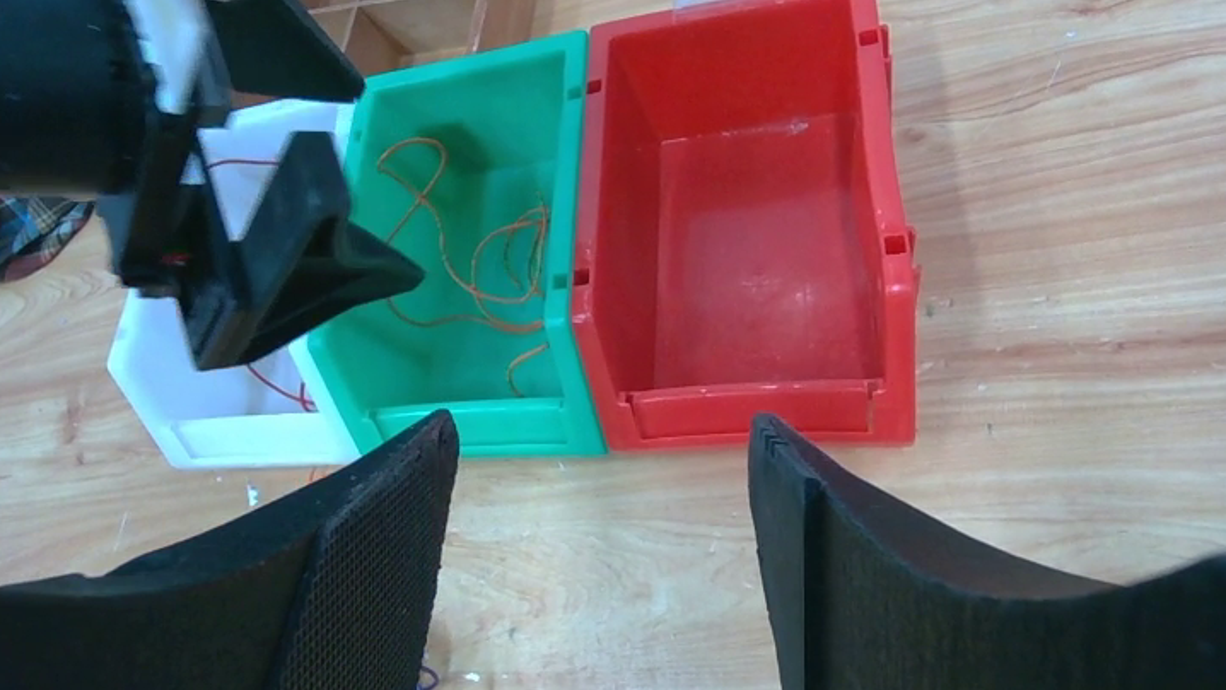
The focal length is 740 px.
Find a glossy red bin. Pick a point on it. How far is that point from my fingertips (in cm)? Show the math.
Where the fingertips would meet: at (604, 434), depth ~ 14.9 cm
Glossy red bin: at (743, 306), depth ~ 33.8 cm
Ahead = object depth - fingertip depth = 33.8 - 14.9 = 18.9 cm
Right of the fingertips ~ 5.6 cm
Down from the fingertips ~ -3.4 cm
Straight-line distance = sqrt(ahead**2 + right**2 + down**2) = sqrt(18.9**2 + 5.6**2 + (-3.4)**2) = 20.0 cm
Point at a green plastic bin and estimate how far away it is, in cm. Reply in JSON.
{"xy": [497, 101], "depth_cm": 35.8}
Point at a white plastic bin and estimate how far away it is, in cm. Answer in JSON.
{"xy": [221, 422], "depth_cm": 35.8}
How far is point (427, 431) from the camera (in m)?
0.131
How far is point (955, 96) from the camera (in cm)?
34.3
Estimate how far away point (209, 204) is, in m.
0.202
